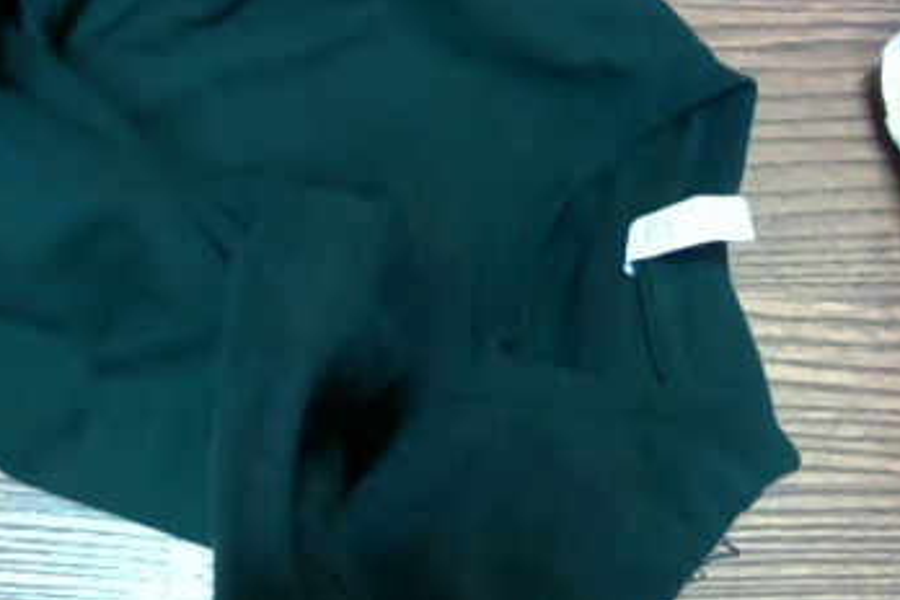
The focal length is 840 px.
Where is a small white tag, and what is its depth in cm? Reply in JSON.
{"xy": [704, 221], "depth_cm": 31.1}
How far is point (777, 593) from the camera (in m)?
0.30
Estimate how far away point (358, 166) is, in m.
0.32
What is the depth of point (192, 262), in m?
0.30
